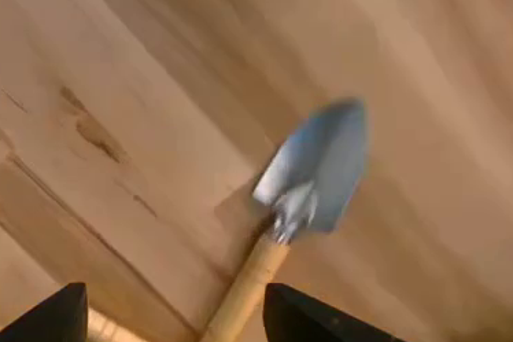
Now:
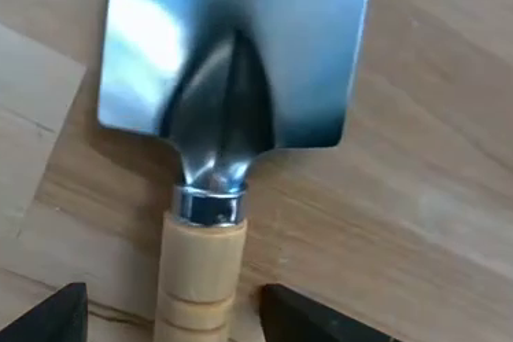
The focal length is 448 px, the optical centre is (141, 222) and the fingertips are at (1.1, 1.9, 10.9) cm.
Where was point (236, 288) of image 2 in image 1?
[272, 272]
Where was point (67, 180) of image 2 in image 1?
[227, 210]
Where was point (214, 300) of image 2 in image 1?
[270, 270]
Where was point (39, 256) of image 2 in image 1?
[201, 233]
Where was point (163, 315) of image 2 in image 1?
[243, 272]
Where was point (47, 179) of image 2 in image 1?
[219, 206]
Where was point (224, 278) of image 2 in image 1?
[275, 263]
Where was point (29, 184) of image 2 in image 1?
[212, 205]
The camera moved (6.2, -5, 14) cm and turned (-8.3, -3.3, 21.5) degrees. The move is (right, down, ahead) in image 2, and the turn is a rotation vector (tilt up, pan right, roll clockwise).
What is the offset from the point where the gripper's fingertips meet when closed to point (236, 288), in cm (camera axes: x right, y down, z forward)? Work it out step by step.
Same point in image 1: (272, 272)
Lens distortion: small
With the camera's turn undone = (272, 272) rotated by (8.3, 3.3, -21.5) degrees = (298, 151)
Parallax in y = 151 - 288 = -137 px
Pixels from centre = 151 - 222 = -71 px
Depth = (focal length * move down - pixels from centre * move ahead) / parallax = (448 * (-5) - (-71) * 14) / (-137) = (-2240 - (-994)) / (-137) = -1246 / (-137) = 9.1 cm
Right of the camera = (x - centre x) * depth / focal length = (236 - 141) * 9.1 / 448 = 1.9 cm
Down from the camera = (y - centre y) * depth / focal length = (288 - 222) * 9.1 / 448 = 1.3 cm
From the fingertips = (right, down, depth) - fingertips = (1.9, 1.3, 9.1) - (1.1, 1.9, 10.9) = (0.8, -0.6, -1.8) cm
Between the fingers? maybe
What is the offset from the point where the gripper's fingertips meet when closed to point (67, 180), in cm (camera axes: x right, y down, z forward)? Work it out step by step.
Same point in image 1: (227, 210)
Lens distortion: small
With the camera's turn undone = (227, 210) rotated by (8.3, 3.3, -21.5) degrees = (232, 108)
Parallax in x = 232 - 67 = 165 px
Pixels from centre = 232 - 141 = 91 px
Depth = (focal length * move right - pixels from centre * move ahead) / parallax = (448 * 6.2 - 91 * 14) / 165 = (2777.6 - 1274) / 165 = 1503.6 / 165 = 9.1 cm
Right of the camera = (x - centre x) * depth / focal length = (67 - 141) * 9.1 / 448 = -1.5 cm
Down from the camera = (y - centre y) * depth / focal length = (180 - 222) * 9.1 / 448 = -0.9 cm
From the fingertips = (right, down, depth) - fingertips = (-1.5, -0.9, 9.1) - (1.1, 1.9, 10.9) = (-2.6, -2.8, -1.8) cm
Between the fingers? no
